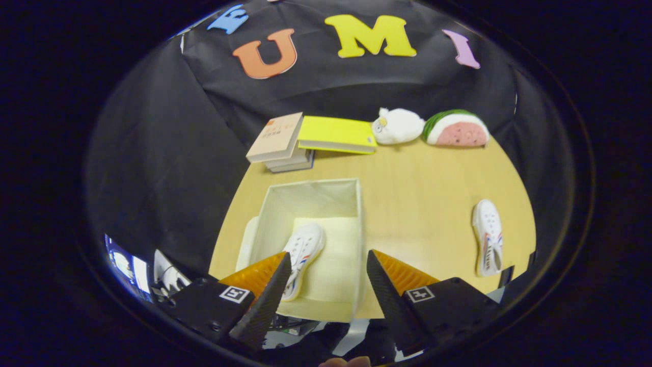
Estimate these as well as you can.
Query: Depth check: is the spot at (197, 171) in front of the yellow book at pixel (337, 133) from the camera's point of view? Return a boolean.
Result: False
